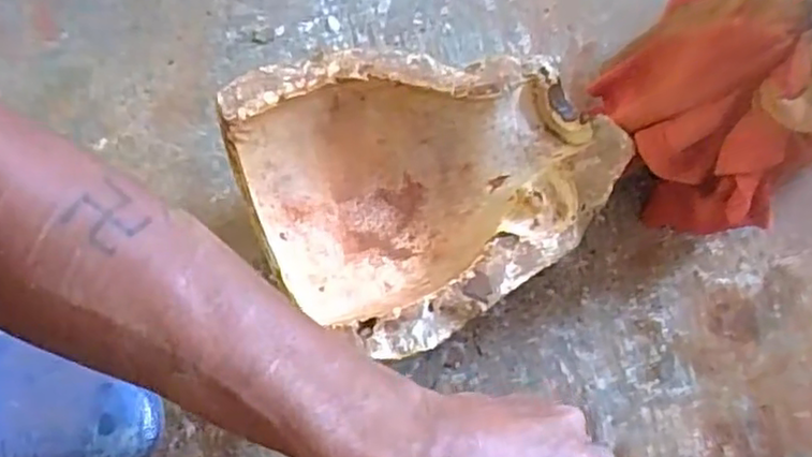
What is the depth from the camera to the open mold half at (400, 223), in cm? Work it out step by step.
Edges: (226, 152), (633, 152)
Real size across the line of sight ≈ 26.9 cm
Size in the image = 633 − 226 = 407 px
Focal length ≈ 710 px
Distance = focal length × real size / size in the image = 710 × 26.9 / 407 = 46.9 cm
